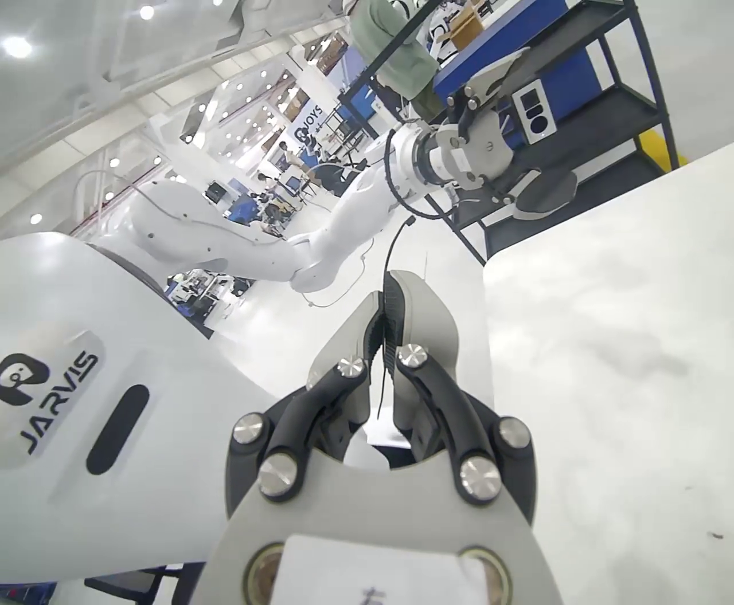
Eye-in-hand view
The surface at <150, 487> is how far from the camera?
=> I'd estimate 0.7 ft.
How far is the surface at <275, 385> from me, looking through this camera?
=> Looks like 8.2 ft.
depth of the surface at <106, 90>
=> 10.8 ft or so.
Quick one: depth of the surface at <559, 186>?
=> 0.8 ft, roughly.
How far off is the surface at <118, 239> from whoever took this picture?
=> The surface at <118, 239> sits about 1.0 ft away.
Tell me if the surface at <366, 255> is beyond 5.6 ft from the camera.
=> Yes.
